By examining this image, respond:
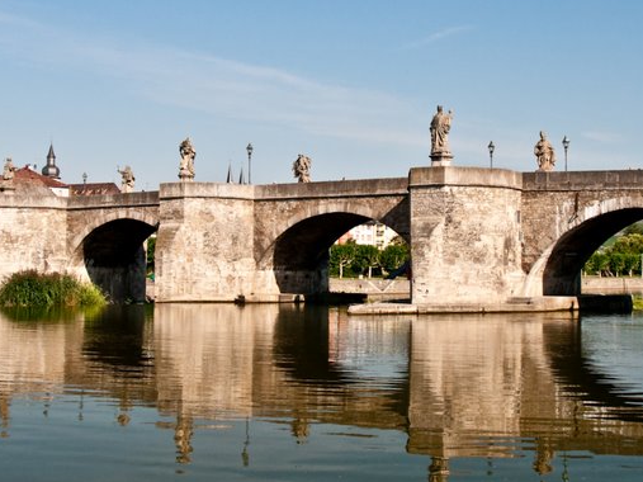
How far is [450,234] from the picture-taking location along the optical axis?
104 ft

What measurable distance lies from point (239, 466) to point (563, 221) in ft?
76.4

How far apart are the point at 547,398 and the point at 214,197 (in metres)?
26.4

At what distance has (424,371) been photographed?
1776 centimetres

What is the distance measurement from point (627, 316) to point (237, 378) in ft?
64.7

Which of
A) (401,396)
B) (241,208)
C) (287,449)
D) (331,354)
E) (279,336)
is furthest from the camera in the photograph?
(241,208)

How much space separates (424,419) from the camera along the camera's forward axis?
12.8 meters

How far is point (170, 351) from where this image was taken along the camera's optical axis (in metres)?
21.7

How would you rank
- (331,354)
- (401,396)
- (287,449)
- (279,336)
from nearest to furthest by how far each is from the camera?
1. (287,449)
2. (401,396)
3. (331,354)
4. (279,336)

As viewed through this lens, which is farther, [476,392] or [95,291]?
[95,291]

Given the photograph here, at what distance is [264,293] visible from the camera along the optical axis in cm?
3989

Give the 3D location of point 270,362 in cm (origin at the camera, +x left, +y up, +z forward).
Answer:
(86, -205, 1945)

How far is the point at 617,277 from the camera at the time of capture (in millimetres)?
71128

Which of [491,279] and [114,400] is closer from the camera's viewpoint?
[114,400]

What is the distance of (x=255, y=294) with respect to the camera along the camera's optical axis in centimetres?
3971

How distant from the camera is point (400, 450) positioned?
10.8m

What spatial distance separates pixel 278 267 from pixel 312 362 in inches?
835

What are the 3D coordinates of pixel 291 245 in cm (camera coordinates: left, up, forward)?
(108, -15, 4077)

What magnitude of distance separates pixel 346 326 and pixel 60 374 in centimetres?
1148

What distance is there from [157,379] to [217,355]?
3.65 metres

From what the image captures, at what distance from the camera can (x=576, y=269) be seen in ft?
116

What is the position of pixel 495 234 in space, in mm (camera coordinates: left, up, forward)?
(-4890, 196, 31904)

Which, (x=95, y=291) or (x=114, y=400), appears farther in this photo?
(x=95, y=291)
